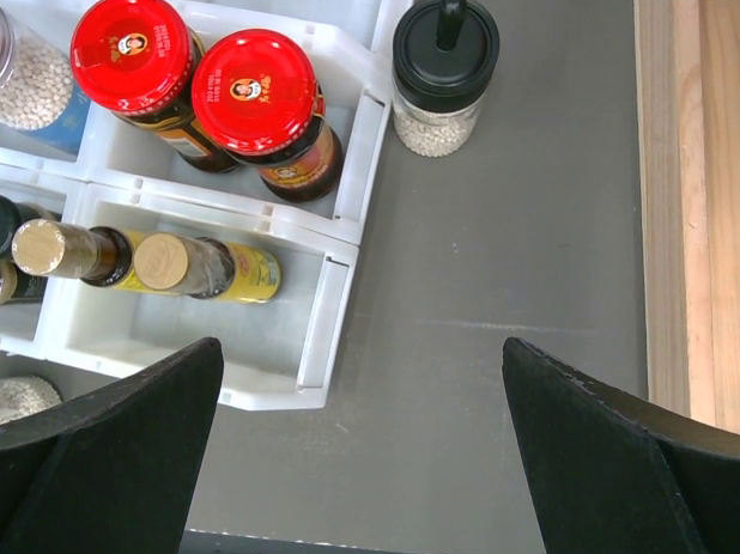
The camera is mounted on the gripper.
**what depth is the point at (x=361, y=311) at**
37.2 cm

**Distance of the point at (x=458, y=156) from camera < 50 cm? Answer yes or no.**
yes

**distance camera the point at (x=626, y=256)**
36.0 cm

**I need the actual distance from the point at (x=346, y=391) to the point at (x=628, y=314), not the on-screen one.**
22.6 cm

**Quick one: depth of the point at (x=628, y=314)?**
35.7 cm

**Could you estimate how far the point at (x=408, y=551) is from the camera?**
35.7 cm

